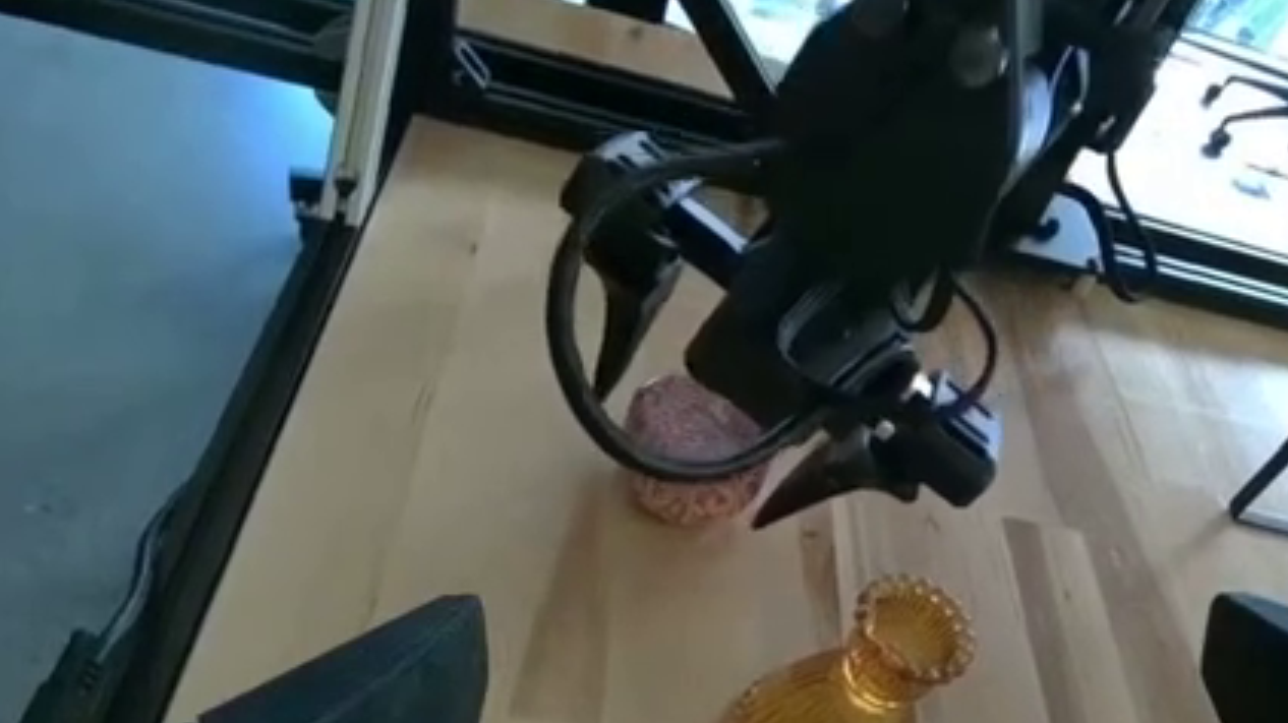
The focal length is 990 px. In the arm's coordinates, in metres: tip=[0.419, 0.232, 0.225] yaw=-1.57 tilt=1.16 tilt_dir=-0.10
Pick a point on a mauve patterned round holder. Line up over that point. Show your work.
Mauve patterned round holder: pixel (682, 425)
Spot straight below the gripper: below the picture
Error right in the picture: about -0.003 m
Error up in the picture: about 0.227 m
Picture right, in the arm's axes = (cos(yaw), sin(yaw)) = (cos(-1.57), sin(-1.57)) = (0.001, -1.000)
Picture up, in the arm's axes = (-sin(yaw), cos(yaw)) = (1.000, 0.001)
Move = error right * picture right + error up * picture up = -0.003 * (0.001, -1.000) + 0.227 * (1.000, 0.001) = (0.227, 0.003) m
Goal = tip + move = (0.419, 0.232) + (0.227, 0.003) = (0.646, 0.235) m
Distance to move = sqrt(0.227^2 + 0.003^2) = 0.227 m
Lined up already (within 0.02 m)? 0.227 >= 0.02, so no
